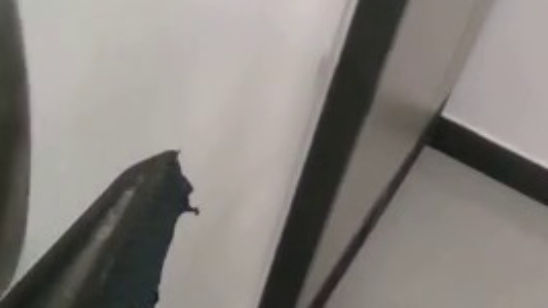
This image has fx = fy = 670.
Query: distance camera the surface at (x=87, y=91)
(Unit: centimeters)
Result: about 25.5 centimeters
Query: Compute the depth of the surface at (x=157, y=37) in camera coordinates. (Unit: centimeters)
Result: about 28.8 centimeters
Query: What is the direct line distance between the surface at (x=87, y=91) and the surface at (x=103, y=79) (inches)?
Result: about 0.4 inches
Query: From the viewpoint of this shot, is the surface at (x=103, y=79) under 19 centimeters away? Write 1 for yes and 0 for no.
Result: 0
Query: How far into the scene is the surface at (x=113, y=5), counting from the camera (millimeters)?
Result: about 255 millimeters
